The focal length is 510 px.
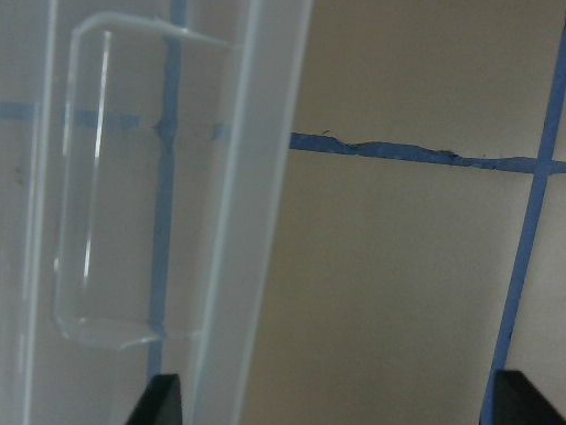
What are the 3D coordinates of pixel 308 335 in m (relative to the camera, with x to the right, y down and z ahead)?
(0.017, 0.083, 0.349)

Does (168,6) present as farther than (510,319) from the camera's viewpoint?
No

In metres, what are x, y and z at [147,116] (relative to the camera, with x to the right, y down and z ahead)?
(-0.081, -0.058, 0.308)

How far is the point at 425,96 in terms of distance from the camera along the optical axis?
310 millimetres

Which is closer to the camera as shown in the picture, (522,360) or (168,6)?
(168,6)

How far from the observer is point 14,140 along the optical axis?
309mm

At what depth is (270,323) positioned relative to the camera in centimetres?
34.6

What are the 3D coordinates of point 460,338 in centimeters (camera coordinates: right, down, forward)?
(12.4, 8.8, 35.4)

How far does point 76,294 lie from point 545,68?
329 millimetres

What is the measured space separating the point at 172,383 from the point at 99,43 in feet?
0.740

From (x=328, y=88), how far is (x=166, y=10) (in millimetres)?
104

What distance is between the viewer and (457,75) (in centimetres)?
30.8

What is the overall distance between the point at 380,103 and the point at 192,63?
0.115 metres

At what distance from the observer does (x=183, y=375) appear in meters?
0.353

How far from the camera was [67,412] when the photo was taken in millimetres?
357

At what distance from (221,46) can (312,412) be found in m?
0.254

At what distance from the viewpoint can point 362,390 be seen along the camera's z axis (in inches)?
14.24

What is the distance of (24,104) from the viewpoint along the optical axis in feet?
0.996

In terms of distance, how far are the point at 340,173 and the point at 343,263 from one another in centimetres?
6.0

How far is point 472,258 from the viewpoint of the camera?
13.35 inches
